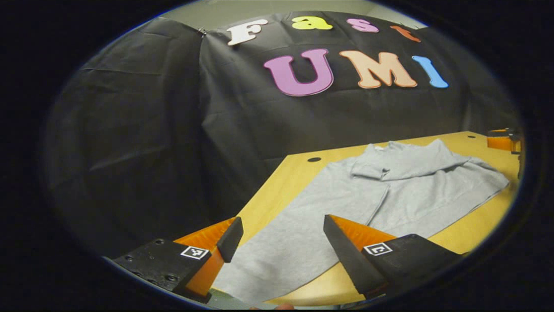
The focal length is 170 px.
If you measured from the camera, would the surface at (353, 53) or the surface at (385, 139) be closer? surface at (353, 53)
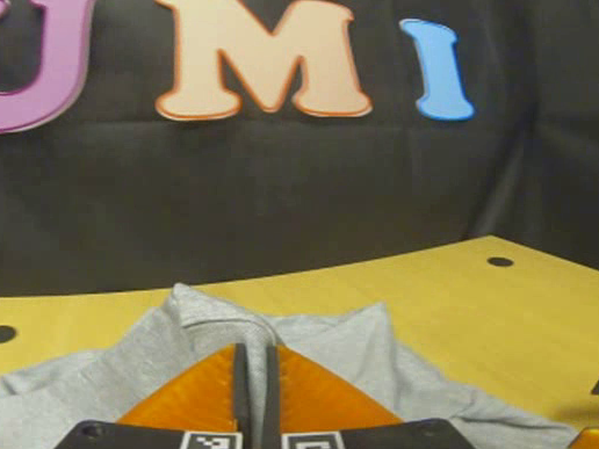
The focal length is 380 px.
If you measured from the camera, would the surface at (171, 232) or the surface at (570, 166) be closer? surface at (171, 232)
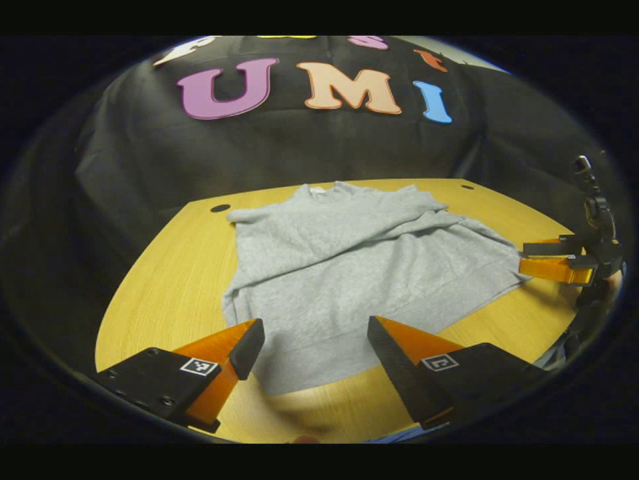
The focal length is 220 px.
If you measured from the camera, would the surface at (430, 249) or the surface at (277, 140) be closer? surface at (430, 249)
